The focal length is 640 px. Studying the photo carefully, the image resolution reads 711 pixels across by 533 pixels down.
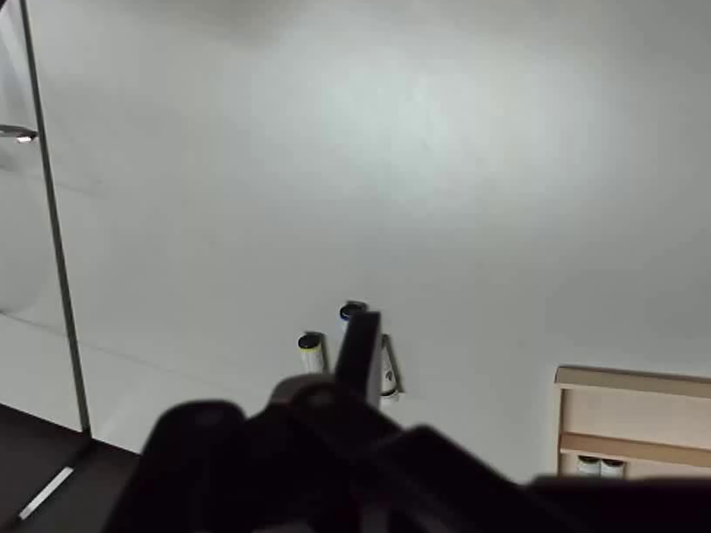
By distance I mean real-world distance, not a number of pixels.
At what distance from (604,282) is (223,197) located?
38.4 cm

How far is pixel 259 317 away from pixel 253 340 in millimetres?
38

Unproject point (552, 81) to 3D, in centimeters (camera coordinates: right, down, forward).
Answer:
(15.8, -14.8, 49.9)

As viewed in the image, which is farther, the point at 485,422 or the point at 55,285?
the point at 55,285

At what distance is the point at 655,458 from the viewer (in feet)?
2.028

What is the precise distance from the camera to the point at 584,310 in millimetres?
587

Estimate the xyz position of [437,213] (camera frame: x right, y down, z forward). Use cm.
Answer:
(7.7, -4.9, 59.4)

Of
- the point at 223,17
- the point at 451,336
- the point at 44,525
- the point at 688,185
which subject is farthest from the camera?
the point at 44,525

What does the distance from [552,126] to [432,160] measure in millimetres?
109

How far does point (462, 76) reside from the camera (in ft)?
1.718

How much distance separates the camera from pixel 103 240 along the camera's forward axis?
76.1 centimetres

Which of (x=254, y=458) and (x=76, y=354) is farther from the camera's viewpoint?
(x=76, y=354)

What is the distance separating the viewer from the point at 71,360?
88.5 cm

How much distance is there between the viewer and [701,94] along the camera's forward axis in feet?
1.520

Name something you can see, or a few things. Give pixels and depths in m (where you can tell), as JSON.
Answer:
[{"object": "tray", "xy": [636, 383], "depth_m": 0.593}, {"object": "loose bottles", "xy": [390, 376]}]

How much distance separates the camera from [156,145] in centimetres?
67.1

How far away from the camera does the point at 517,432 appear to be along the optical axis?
68.6cm

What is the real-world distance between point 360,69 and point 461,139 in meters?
0.105
